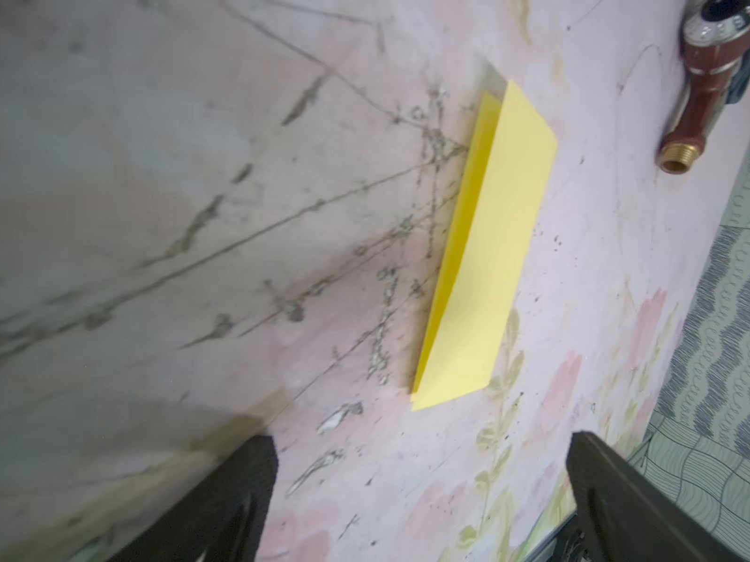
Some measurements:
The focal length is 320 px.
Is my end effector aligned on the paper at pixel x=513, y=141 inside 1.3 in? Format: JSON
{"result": false}

